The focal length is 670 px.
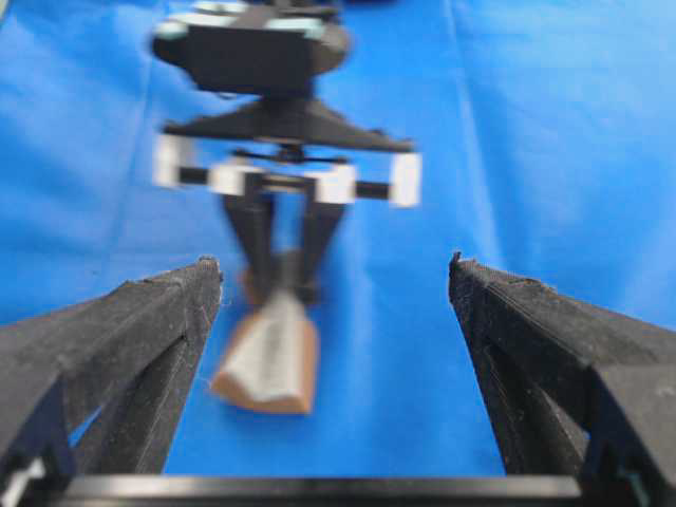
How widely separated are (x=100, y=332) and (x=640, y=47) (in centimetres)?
56.9

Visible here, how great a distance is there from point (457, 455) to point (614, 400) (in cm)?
28.8

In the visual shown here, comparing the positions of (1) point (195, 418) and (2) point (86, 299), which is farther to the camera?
(2) point (86, 299)

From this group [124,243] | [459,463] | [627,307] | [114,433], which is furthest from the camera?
[124,243]

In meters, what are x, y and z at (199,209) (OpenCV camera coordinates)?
(-0.091, -0.028, 0.483)

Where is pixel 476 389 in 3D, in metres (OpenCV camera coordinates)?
(0.085, 0.080, 0.381)

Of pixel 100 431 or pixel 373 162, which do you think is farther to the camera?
pixel 373 162

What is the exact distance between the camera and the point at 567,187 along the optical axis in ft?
1.525

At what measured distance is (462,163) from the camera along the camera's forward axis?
0.488m

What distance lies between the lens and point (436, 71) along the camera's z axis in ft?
1.821

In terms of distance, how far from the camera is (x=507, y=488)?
8.1cm

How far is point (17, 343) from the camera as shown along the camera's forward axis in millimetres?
102

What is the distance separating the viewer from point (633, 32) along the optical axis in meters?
0.570

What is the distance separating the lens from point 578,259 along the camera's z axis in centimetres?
42.7

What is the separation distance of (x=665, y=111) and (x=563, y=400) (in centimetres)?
47.8

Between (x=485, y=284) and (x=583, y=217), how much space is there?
1.119 ft

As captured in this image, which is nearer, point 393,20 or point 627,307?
point 627,307

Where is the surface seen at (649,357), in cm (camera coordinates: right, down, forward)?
(4.6, 1.5, 9.5)

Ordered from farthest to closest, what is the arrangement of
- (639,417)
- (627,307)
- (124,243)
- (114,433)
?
(124,243) > (627,307) > (114,433) > (639,417)

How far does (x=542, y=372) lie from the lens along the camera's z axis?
108 mm

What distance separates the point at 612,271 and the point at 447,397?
0.136 metres

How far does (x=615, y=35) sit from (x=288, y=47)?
402mm

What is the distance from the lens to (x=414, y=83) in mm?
547
